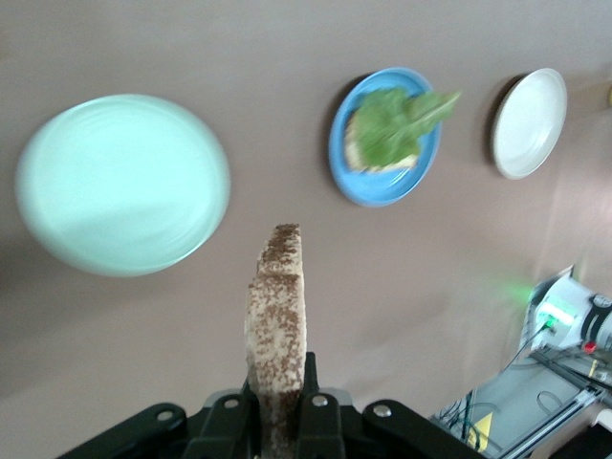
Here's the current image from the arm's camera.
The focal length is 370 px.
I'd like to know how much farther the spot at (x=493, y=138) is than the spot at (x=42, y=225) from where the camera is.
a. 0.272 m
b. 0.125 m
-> a
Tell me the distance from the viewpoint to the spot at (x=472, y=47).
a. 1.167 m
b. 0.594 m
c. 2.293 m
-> b
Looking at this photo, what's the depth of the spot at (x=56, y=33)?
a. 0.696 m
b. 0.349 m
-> b
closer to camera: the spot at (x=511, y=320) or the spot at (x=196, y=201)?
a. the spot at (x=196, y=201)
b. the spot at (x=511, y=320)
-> a
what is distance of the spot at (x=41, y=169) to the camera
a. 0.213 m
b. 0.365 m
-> b
